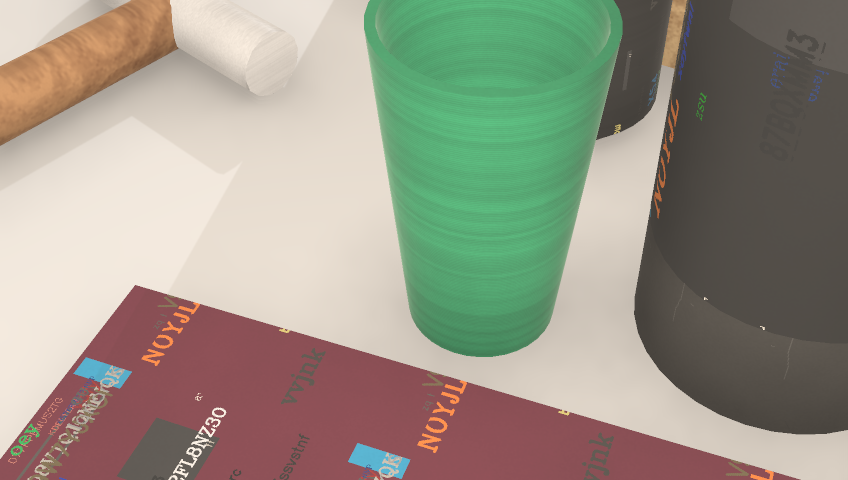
From the lens, the spot at pixel (x=104, y=460) is about 30.8 cm away.
The spot at pixel (x=307, y=390) lies at roughly 32.5 cm from the camera.
As the crow flies, the cup at (x=488, y=153) to the spot at pixel (x=104, y=460) is 13.2 cm.
Looking at the cup at (x=488, y=153) and the spot at pixel (x=470, y=353), what sits nearer the lens is the cup at (x=488, y=153).
